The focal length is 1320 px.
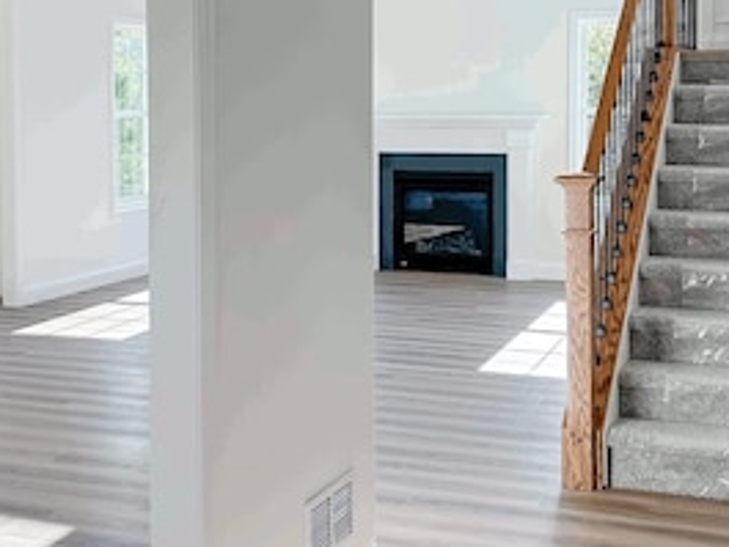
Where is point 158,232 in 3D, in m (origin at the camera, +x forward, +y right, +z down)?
(2.82, -0.44, -0.09)

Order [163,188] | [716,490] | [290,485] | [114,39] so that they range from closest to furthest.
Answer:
1. [163,188]
2. [290,485]
3. [716,490]
4. [114,39]

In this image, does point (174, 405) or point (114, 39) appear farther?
point (114, 39)

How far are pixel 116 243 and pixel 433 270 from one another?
2481 mm

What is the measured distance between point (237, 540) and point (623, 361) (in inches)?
103

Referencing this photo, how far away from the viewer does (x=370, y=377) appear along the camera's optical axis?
12.7ft

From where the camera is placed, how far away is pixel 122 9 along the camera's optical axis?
32.8 ft

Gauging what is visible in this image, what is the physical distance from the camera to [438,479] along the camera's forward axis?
16.5 ft

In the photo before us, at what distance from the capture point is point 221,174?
2.87 m

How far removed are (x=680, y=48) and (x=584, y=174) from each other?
104 inches

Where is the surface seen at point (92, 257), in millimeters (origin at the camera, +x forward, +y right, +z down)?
(9652, -2011, -120)

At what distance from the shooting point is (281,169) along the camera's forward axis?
3.20 m

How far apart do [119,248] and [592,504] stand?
19.6ft

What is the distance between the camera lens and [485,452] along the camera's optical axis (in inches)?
212

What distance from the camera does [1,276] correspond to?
9.31m

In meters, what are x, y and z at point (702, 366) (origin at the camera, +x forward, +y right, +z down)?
(5.29, 1.30, 0.35)

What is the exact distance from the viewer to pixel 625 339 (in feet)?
17.4

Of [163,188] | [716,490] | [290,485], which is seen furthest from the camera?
[716,490]

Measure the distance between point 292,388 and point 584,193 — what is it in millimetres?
1841

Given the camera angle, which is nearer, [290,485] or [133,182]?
[290,485]

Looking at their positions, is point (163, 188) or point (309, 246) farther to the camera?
point (309, 246)

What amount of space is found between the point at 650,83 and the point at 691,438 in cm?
208

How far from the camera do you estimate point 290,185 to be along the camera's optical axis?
10.7 feet
